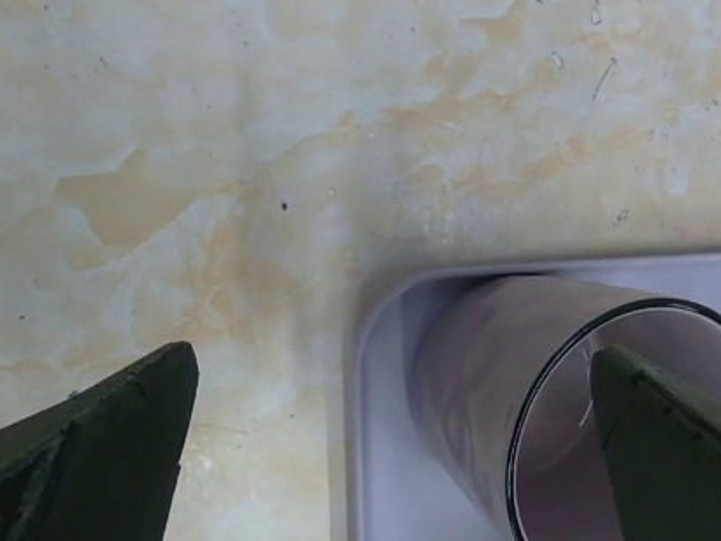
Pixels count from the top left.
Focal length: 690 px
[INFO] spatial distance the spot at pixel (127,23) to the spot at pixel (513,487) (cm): 18.1
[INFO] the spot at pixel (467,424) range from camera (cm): 20.0
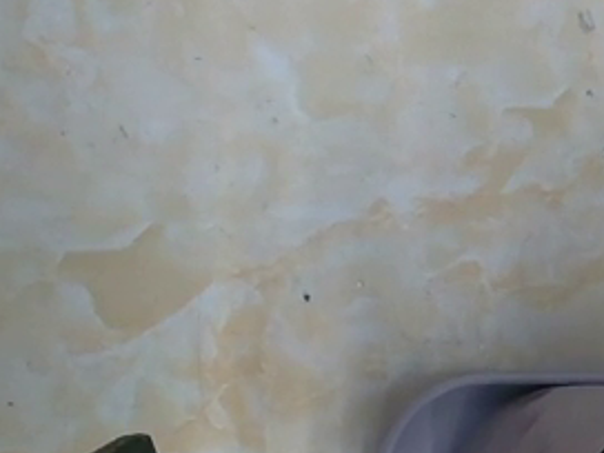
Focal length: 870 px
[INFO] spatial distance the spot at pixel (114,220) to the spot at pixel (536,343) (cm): 14.2
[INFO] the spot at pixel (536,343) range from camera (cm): 28.7
